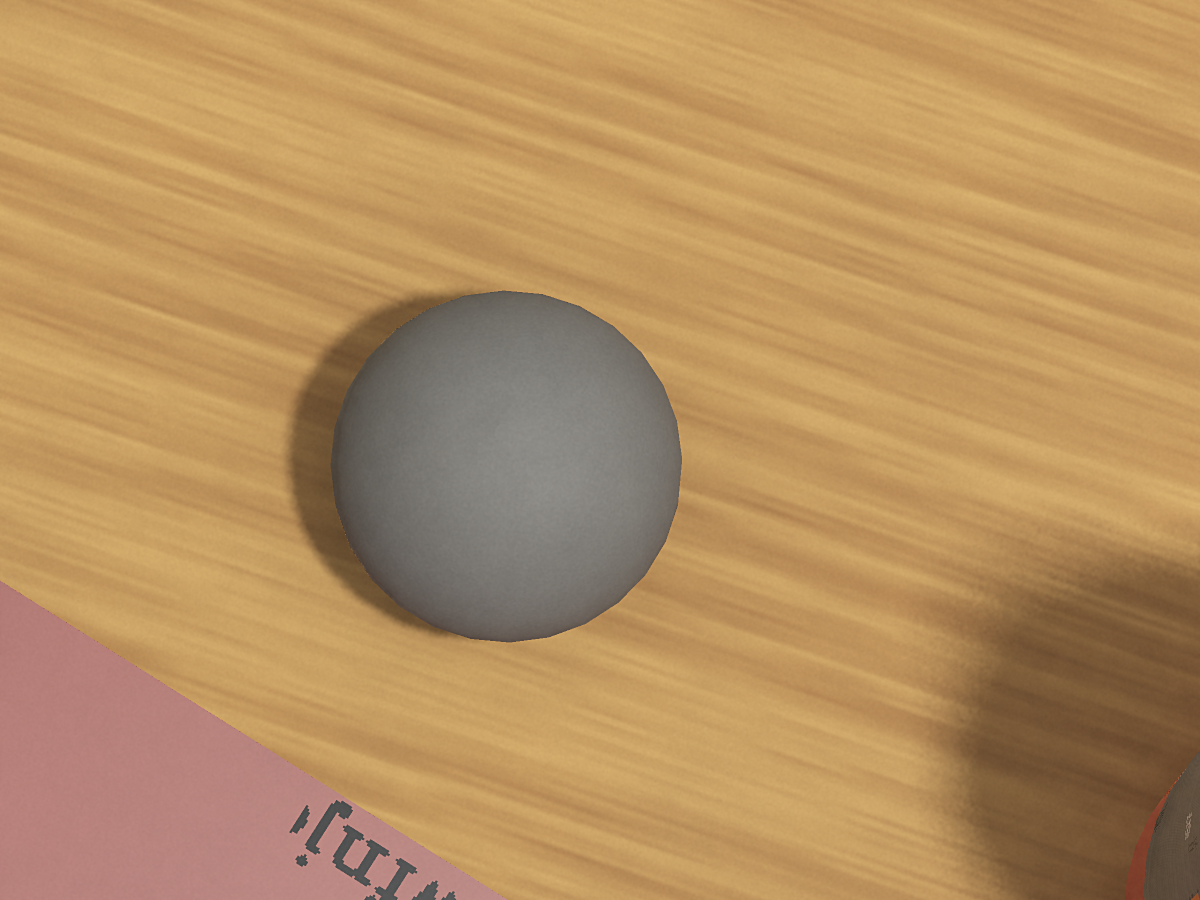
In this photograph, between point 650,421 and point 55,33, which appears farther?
point 55,33

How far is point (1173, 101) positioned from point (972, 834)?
152 mm

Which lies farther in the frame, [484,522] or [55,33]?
[55,33]

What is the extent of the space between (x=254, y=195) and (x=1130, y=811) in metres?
0.210

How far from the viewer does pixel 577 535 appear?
102.7cm

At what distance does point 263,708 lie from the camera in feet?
3.544

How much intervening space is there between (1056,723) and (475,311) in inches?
5.62

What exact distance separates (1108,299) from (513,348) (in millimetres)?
134

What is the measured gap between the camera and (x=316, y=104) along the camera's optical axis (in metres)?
1.103

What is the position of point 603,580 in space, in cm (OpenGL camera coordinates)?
(0.1, -2.4, -103.7)

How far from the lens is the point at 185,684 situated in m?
1.081

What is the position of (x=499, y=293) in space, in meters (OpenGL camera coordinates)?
(-0.019, 0.030, -1.048)

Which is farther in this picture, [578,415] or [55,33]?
[55,33]

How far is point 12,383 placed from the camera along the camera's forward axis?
1092mm

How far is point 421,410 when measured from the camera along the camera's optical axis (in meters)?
1.027

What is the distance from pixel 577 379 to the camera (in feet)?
3.377

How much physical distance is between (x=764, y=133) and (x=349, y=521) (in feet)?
0.409

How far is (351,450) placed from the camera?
3.407 ft

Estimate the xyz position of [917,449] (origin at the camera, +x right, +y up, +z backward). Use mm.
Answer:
(62, 0, -1090)

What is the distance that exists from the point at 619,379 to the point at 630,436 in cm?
1.1

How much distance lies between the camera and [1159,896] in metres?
1.008
